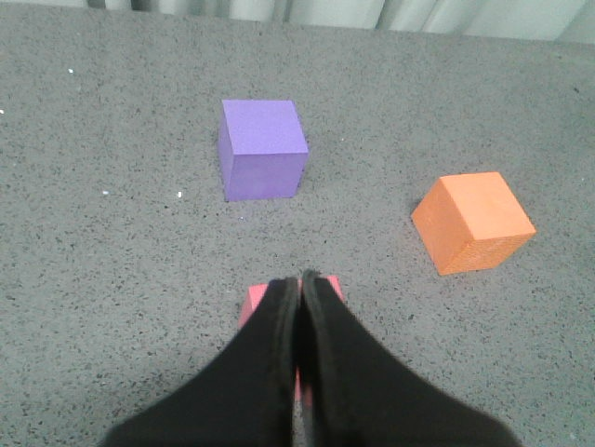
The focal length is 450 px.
Q1. Judging by the image, how wide do you think the orange cube at (471, 223) is? Reply in plain English.
A1. The physical width of the orange cube at (471, 223) comes out to 8.2 cm.

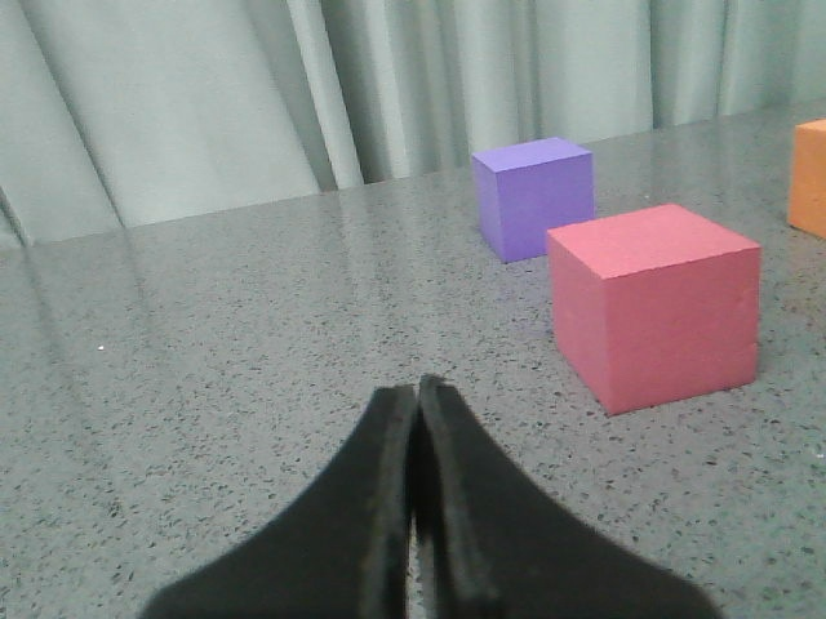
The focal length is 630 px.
Q2. Judging by the image, how wide do you think the purple cube at (534, 186) is? Reply in plain English.
A2. The physical width of the purple cube at (534, 186) comes out to 7.4 cm.

